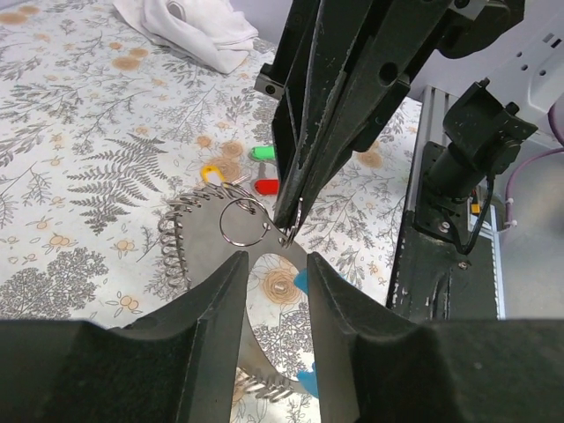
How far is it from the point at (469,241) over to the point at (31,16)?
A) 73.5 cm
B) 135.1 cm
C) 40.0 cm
A
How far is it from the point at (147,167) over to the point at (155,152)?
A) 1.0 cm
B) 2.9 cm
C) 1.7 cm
B
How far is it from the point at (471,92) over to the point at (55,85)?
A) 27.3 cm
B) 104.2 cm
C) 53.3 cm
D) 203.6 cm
C
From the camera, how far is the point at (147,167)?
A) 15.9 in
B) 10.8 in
A
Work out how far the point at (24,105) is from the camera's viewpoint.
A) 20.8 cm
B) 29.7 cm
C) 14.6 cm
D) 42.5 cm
D
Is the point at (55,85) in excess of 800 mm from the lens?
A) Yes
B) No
B
